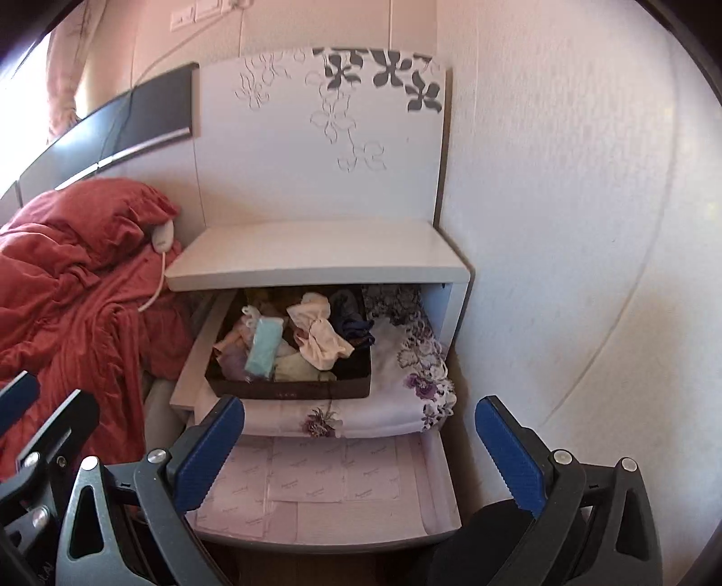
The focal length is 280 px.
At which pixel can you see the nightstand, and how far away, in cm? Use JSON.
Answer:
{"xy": [316, 252], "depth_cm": 47.1}

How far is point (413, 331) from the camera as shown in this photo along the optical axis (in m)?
0.583

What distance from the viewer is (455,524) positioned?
0.358m

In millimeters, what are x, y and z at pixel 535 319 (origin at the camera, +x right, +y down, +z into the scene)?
(219, 5, 297)

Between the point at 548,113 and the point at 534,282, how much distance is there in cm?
21.7

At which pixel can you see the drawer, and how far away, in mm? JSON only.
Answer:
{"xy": [316, 487], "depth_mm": 440}

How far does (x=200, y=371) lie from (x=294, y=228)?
358 mm

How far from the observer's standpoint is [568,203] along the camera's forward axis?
8.54 inches

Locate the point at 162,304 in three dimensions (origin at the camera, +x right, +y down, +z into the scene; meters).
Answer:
(-0.378, -0.021, 0.431)

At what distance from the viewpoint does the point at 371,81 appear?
1.352 feet

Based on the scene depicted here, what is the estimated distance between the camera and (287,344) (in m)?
0.463

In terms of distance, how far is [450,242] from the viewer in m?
0.545

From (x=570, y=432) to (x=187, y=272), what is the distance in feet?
2.031

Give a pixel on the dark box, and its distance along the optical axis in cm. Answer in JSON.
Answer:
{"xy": [288, 387], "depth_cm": 42.3}

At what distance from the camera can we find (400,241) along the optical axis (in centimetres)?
51.4

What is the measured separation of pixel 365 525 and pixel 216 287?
0.495m

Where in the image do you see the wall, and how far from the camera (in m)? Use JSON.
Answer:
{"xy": [564, 226], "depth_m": 0.230}

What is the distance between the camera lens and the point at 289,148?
0.482 meters

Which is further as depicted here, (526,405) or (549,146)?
(526,405)

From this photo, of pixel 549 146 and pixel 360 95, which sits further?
pixel 360 95
